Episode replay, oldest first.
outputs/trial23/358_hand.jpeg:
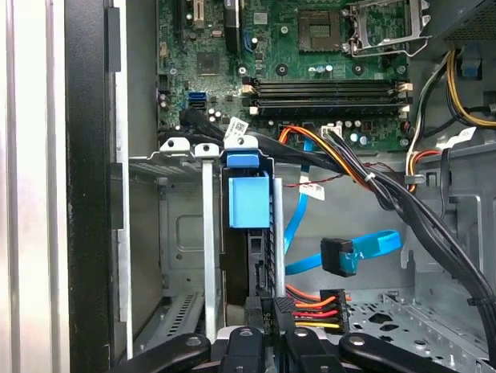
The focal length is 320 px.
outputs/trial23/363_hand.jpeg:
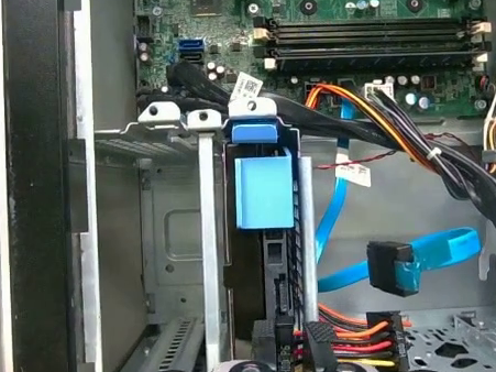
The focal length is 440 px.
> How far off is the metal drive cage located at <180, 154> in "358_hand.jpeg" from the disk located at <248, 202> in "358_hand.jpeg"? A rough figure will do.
5 centimetres.
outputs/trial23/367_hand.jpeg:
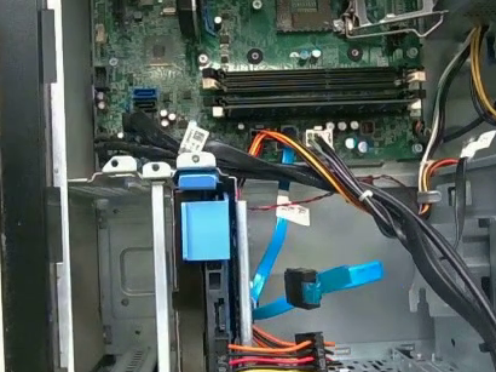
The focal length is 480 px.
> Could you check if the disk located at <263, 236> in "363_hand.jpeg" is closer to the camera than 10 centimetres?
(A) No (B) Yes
(A) No
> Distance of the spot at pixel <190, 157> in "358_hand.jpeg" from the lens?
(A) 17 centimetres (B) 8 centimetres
(A) 17 centimetres
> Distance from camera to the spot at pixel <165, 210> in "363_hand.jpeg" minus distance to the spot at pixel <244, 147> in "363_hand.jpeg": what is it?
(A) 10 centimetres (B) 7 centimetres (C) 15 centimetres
(C) 15 centimetres
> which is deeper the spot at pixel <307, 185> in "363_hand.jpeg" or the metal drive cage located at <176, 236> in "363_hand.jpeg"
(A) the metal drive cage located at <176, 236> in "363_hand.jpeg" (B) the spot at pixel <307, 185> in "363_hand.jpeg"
(A) the metal drive cage located at <176, 236> in "363_hand.jpeg"
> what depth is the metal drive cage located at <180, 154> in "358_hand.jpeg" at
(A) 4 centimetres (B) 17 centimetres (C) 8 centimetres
(B) 17 centimetres
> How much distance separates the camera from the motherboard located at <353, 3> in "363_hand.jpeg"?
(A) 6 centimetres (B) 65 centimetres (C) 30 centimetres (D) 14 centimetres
(C) 30 centimetres
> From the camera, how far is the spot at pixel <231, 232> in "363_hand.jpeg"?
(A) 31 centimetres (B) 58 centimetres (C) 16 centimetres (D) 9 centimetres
(C) 16 centimetres
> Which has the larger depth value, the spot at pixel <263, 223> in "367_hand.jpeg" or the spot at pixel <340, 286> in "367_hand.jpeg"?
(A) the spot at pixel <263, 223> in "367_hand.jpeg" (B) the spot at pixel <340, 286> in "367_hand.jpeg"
(A) the spot at pixel <263, 223> in "367_hand.jpeg"
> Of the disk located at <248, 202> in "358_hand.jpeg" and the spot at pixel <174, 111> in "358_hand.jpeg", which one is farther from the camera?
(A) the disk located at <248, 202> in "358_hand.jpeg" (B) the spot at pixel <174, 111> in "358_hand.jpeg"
(B) the spot at pixel <174, 111> in "358_hand.jpeg"
